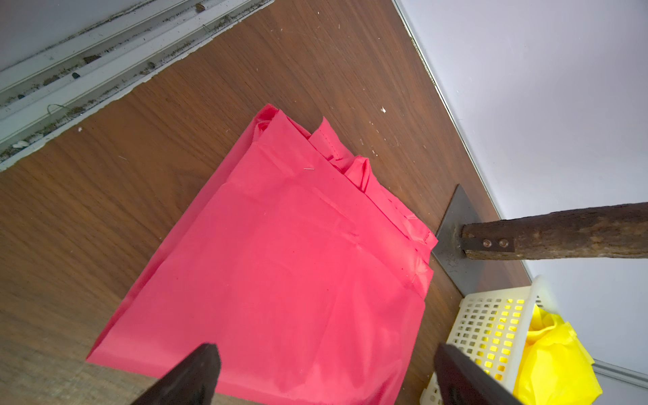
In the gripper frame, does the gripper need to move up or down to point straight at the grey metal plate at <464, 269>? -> down
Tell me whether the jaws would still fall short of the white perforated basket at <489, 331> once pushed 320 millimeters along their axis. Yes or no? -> no
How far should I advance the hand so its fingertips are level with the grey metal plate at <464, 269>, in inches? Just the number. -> 9.9
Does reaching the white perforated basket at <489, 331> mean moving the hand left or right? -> right
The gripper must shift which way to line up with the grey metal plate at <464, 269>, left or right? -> right
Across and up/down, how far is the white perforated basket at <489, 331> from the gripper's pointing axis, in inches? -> right 8.6 / down 6.9
